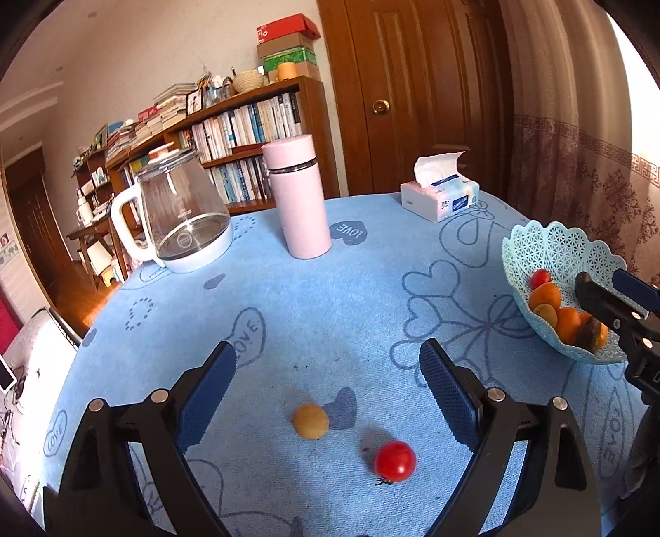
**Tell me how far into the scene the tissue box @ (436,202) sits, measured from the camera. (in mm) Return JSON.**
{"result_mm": 363}

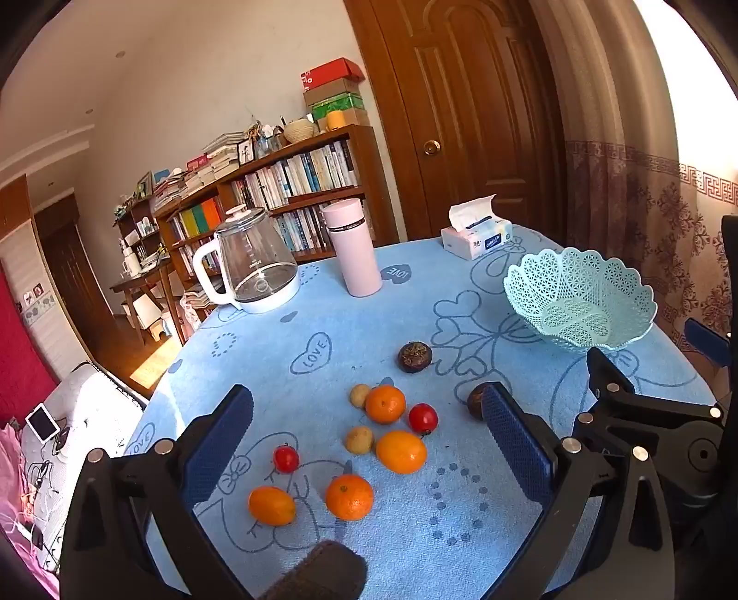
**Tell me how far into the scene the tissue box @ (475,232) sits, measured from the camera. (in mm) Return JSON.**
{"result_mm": 503}

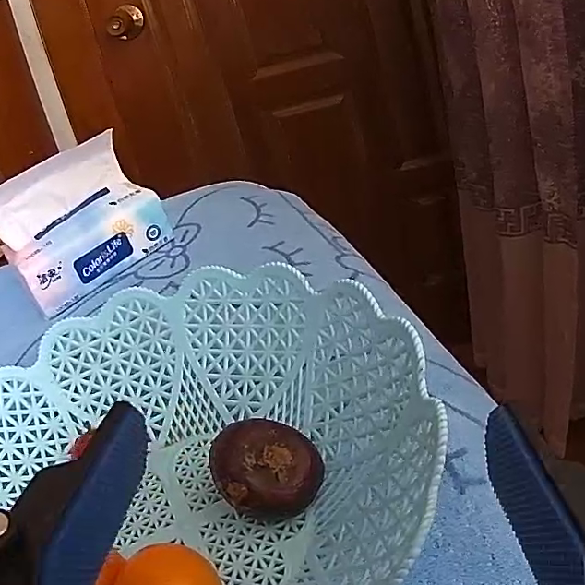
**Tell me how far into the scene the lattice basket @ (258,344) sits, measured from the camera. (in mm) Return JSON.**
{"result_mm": 261}

